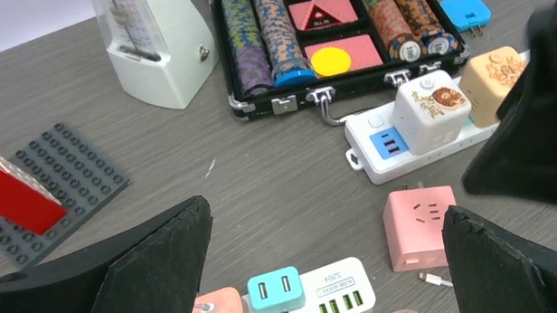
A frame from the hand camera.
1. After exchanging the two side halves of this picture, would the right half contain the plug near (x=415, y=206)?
no
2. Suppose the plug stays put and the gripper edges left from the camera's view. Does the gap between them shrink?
no
